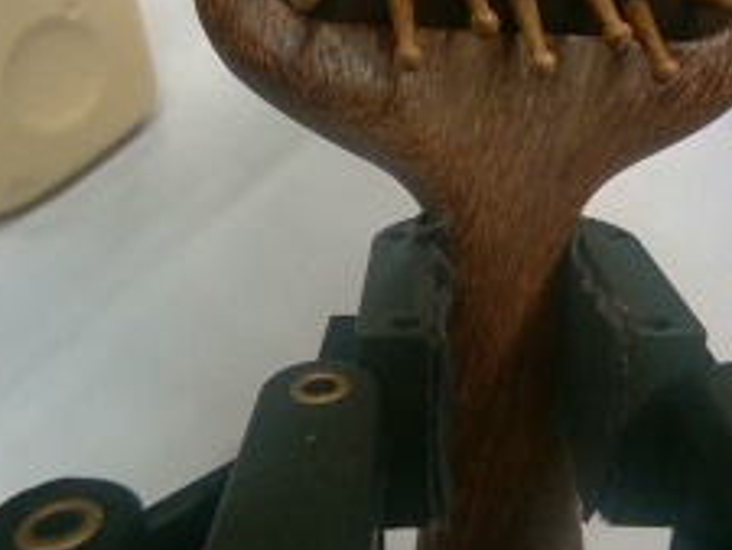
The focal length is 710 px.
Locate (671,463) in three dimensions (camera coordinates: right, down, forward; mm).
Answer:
(32, 20, 72)

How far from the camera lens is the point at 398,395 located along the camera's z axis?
73 millimetres

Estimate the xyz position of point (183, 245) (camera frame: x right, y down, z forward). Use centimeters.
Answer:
(-5.6, -0.9, 22.5)

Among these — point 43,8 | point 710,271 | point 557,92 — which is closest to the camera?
point 557,92

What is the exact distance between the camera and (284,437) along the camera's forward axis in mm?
65

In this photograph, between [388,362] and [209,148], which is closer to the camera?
[388,362]

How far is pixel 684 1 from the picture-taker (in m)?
0.08

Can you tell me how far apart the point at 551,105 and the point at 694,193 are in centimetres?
18.4

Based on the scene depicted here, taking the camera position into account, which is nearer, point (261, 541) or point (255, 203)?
point (261, 541)

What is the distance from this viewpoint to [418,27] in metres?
0.08

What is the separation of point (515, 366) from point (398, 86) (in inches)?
1.44

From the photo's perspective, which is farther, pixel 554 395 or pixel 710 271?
pixel 710 271

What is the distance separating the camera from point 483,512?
8.2 cm

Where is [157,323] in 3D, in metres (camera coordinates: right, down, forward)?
(-0.059, 0.014, 0.209)

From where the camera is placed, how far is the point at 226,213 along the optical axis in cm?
23.3

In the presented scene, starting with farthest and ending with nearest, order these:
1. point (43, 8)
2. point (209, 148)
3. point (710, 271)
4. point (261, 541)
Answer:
point (209, 148) → point (710, 271) → point (43, 8) → point (261, 541)

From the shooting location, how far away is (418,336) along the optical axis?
0.07 meters

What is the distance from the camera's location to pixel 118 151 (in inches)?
9.79

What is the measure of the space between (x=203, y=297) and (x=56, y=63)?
0.256ft

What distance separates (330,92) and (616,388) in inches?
1.78

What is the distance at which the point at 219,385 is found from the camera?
198mm

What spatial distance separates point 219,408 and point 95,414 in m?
0.03

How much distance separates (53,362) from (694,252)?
196 mm
